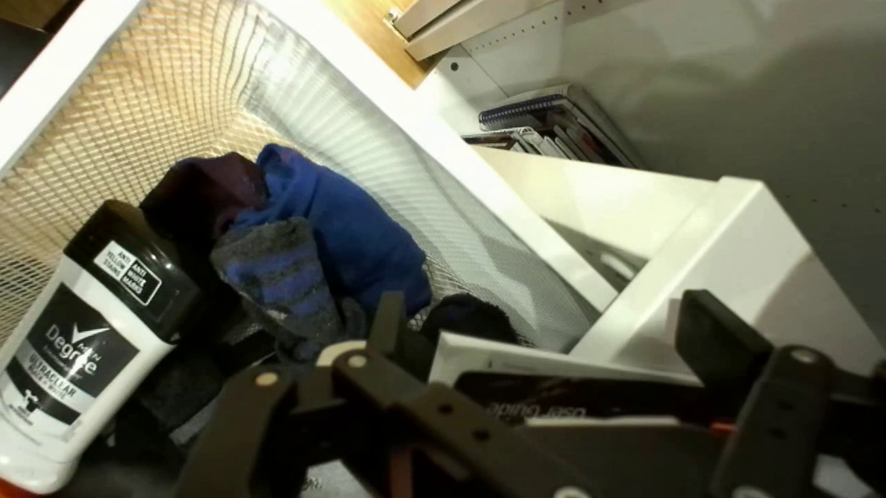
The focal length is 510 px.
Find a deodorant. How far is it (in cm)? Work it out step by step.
Position in the image: (118, 303)
Endpoints: (28, 310), (131, 393)
Span in the image = sqrt((131 - 28)^2 + (393 - 310)^2) = 132 px
Actual span ≈ 6.1 cm
Depth = focal length * actual span / span in the image = 510 * 6.1 / 132 = 23.6 cm
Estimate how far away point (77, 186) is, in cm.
22.5
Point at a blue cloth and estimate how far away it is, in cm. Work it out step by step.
Position in the image: (370, 253)
Endpoints: (267, 189), (430, 295)
Span in the image = sqrt((430 - 267)^2 + (295 - 189)^2) = 194 px
Actual span ≈ 11.3 cm
Depth = focal length * actual span / span in the image = 510 * 11.3 / 194 = 29.7 cm
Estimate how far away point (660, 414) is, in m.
0.166
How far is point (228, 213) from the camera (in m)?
0.271
